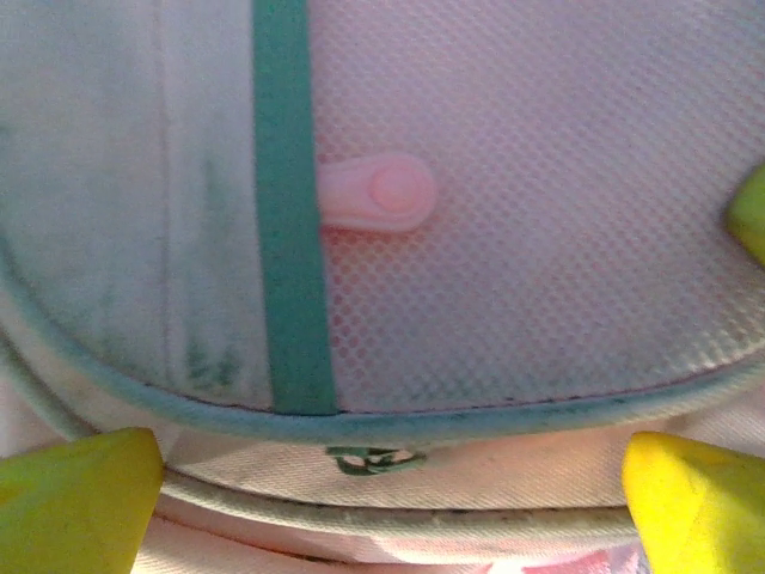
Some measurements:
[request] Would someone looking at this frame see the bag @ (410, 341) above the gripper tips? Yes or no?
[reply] yes
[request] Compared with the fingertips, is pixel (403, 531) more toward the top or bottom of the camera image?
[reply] bottom
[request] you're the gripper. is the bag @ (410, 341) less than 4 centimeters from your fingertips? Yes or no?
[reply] yes
